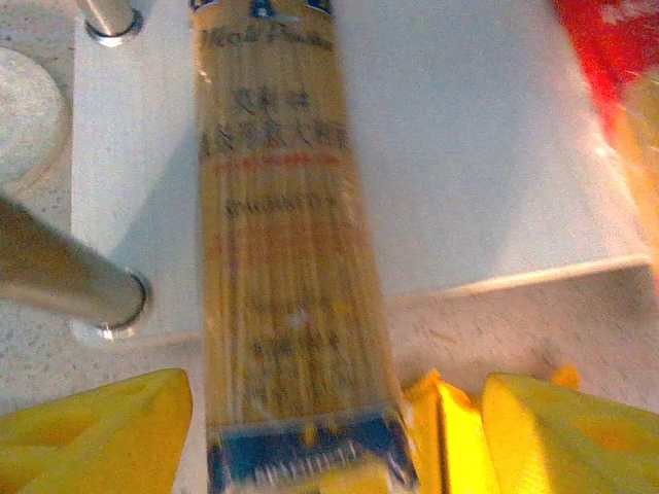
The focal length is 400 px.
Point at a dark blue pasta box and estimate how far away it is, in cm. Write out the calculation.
Pixel: (287, 238)
Endpoints: (202, 248), (368, 241)
Apparent size = sqrt((368 - 202)^2 + (248 - 241)^2) = 166 px
Real size ≈ 6.7 cm
Depth = focal length * real size / apparent size = 400 * 6.7 / 166 = 16.1 cm
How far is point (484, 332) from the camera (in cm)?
25.0
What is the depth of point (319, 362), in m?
0.144
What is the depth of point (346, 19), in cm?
23.7
